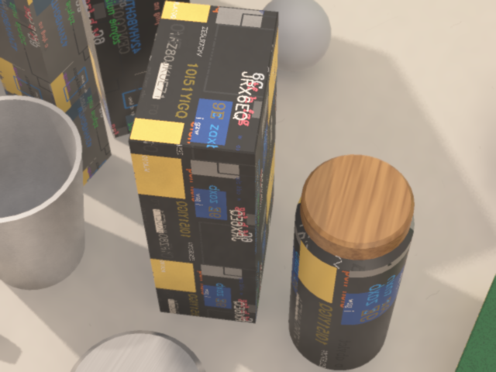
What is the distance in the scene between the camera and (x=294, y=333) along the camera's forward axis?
0.568 m

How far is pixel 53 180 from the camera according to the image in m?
0.614

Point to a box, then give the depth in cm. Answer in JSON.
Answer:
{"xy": [208, 157], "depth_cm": 45.2}

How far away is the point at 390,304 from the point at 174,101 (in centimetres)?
16.7

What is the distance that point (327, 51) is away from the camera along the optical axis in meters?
0.723

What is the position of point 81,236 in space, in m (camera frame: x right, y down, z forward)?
(-0.106, 0.032, 0.601)

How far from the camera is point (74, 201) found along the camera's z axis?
0.551 metres

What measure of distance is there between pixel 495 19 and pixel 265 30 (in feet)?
1.041

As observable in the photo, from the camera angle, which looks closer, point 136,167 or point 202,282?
point 136,167

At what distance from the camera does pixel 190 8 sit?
498 millimetres

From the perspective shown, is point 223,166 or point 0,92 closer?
point 223,166

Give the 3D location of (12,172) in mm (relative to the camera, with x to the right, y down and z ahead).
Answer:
(-152, -9, 610)

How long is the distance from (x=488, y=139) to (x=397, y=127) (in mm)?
65

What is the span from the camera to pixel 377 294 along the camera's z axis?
0.495 m

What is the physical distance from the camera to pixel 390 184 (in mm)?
473

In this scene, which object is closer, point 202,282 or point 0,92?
point 202,282

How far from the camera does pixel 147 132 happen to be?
452 millimetres

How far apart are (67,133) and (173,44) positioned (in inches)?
4.46
